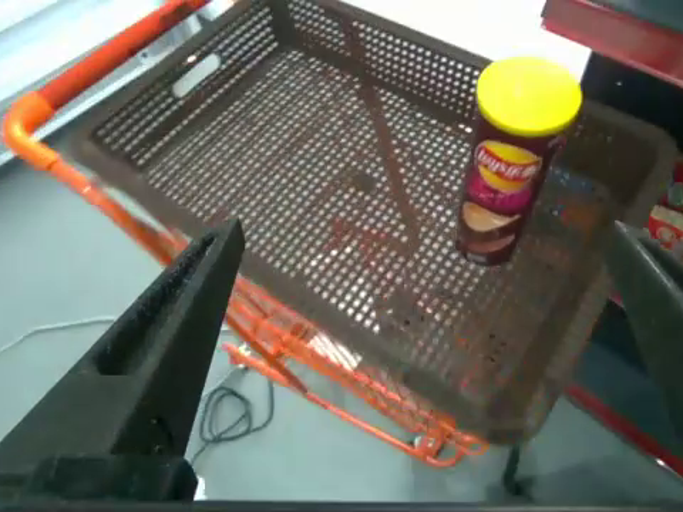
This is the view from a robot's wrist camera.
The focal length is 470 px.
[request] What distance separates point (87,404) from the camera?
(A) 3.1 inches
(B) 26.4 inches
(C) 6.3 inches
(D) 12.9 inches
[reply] (A)
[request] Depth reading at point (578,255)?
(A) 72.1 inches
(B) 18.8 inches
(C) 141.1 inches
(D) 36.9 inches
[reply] (B)
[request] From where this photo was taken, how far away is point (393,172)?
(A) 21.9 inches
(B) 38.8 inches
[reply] (A)
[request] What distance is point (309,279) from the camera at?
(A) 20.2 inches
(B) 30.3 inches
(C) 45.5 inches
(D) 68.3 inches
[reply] (A)
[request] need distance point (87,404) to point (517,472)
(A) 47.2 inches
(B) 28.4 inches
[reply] (A)
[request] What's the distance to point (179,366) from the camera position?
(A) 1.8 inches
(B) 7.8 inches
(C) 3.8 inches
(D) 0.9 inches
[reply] (C)
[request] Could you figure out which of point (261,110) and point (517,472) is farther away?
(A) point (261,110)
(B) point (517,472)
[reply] (B)
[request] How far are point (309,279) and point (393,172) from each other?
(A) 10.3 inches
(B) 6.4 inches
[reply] (B)
